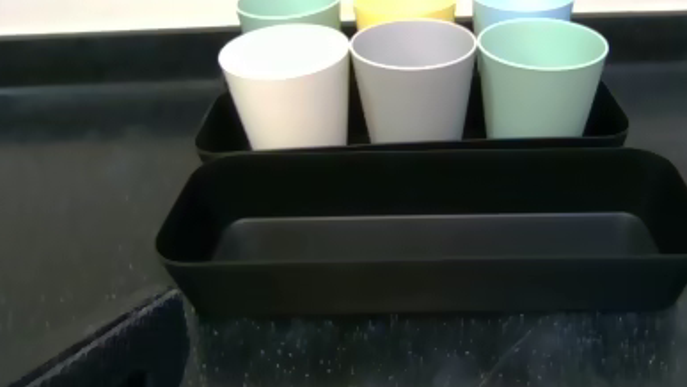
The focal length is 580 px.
Suppose the gripper picks items starting from the bottom of the frame and working up. Which of the green cup at (554, 89) or the blue cup at (506, 0) does it pick first?
Answer:
the green cup
Should a rope on the blue cup at (506, 0) be pulled rightwards to centre it in the frame?
Answer:
no
